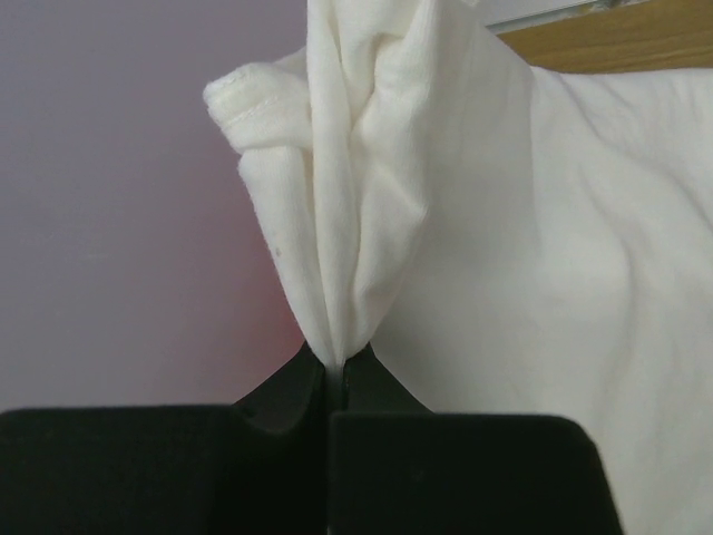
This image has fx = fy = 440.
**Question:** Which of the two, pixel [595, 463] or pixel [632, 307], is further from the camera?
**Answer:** pixel [632, 307]

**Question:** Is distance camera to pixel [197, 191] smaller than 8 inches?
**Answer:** no

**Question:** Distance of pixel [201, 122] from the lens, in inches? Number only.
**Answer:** 10.1

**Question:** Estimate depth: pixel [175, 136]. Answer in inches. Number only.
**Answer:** 9.7

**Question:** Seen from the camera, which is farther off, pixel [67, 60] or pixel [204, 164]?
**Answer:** pixel [204, 164]

